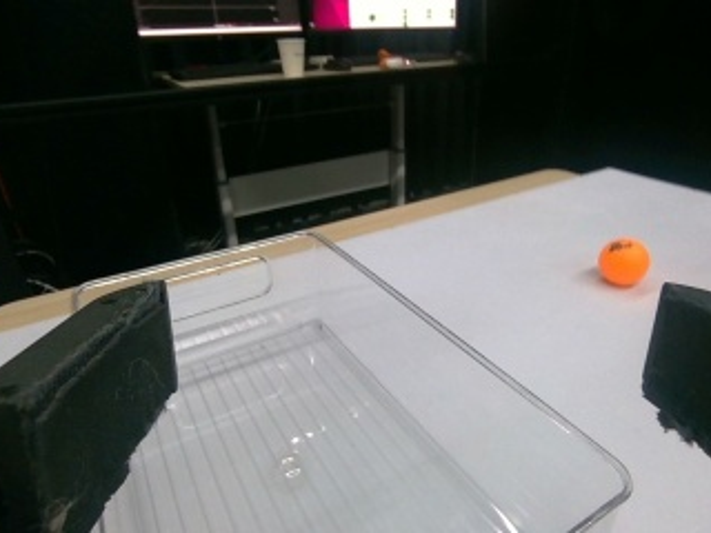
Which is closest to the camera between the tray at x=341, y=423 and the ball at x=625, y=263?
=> tray
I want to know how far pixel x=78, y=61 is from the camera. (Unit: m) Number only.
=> 1.189
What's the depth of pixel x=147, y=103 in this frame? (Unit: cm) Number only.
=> 102.8
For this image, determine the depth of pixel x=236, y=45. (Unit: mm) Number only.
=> 1570
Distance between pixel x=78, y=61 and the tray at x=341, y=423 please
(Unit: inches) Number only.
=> 50.0
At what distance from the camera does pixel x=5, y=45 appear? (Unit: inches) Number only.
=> 44.9
